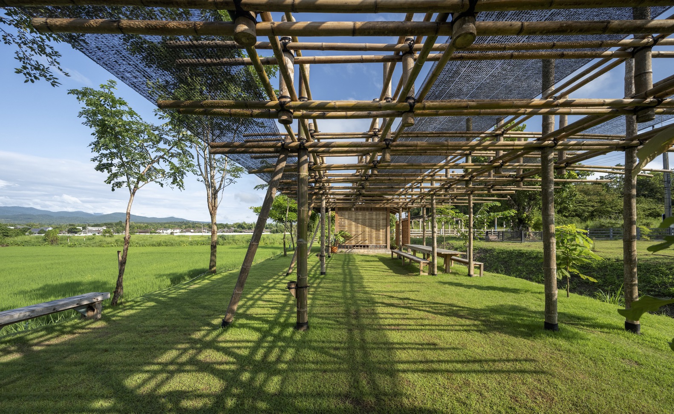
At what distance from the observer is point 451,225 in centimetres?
1617

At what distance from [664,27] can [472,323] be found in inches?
176

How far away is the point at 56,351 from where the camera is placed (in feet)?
13.5

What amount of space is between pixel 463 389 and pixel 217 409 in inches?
104

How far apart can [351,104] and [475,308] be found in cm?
491

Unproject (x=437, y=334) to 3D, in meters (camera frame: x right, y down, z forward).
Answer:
(1.60, 2.04, 4.63)

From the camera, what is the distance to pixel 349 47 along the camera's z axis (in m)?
3.35

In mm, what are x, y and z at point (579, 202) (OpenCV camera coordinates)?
(24976, -461, 30047)

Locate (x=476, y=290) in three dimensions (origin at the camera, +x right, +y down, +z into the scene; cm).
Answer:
(362, 217, 758)

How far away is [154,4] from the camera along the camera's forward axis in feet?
7.41

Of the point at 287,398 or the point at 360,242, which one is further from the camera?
the point at 360,242

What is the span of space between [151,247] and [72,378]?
3126 centimetres

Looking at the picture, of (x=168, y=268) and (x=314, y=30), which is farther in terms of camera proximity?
(x=168, y=268)

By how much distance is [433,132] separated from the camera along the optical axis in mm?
5332

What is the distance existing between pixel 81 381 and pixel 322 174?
234 inches

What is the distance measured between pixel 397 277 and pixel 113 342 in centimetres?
731

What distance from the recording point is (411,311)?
5.77 meters

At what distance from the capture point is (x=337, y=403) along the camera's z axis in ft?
10.00

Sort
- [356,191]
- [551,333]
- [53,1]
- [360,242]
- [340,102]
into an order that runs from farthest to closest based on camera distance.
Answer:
[360,242] > [356,191] > [551,333] > [340,102] > [53,1]

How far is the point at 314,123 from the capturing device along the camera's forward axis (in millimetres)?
5578

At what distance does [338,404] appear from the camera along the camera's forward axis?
3021 millimetres

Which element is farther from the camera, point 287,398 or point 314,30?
point 287,398

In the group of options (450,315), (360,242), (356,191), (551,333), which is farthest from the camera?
(360,242)
